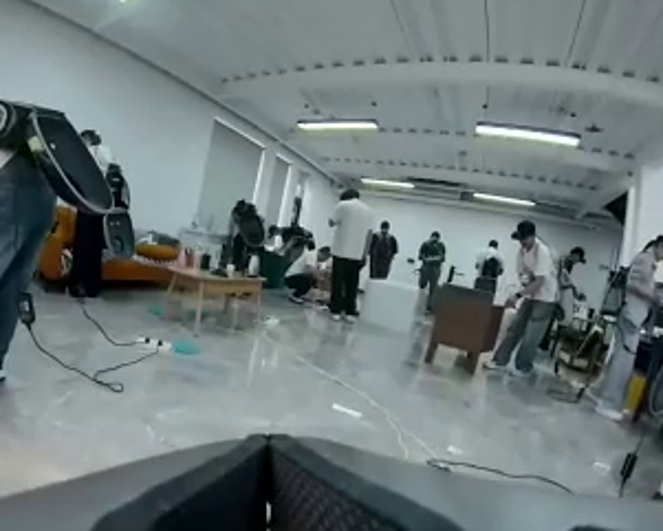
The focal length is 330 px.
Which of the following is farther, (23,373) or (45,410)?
(23,373)

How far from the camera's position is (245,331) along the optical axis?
2.730 metres

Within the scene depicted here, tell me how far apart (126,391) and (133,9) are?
11.227 feet

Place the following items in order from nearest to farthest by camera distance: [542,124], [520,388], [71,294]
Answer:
[71,294]
[520,388]
[542,124]

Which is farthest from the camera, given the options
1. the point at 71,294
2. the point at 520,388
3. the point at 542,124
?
the point at 542,124

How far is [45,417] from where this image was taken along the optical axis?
0.875 meters

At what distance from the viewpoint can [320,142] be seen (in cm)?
542.3

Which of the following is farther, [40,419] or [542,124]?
[542,124]

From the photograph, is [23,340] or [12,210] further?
[23,340]

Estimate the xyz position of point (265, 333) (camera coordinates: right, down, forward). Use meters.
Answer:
(-0.568, 0.605, 2.832)

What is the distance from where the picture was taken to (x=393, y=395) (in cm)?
207.6

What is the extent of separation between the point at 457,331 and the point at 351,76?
9.405 feet

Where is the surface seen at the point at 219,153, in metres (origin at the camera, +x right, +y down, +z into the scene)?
(-1.653, -1.728, 4.676)

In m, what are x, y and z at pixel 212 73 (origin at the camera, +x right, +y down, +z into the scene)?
(-1.488, -2.589, 3.869)

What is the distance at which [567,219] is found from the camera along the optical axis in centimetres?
551.0

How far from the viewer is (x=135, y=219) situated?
3.590 meters

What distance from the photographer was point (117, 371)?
142.5 cm

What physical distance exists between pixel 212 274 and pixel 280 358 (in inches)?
35.73

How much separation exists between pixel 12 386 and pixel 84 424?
42.9 cm

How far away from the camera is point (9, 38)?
5.852ft

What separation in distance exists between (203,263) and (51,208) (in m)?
1.826

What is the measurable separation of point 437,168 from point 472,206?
895 mm

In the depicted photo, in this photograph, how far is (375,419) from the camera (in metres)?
1.668
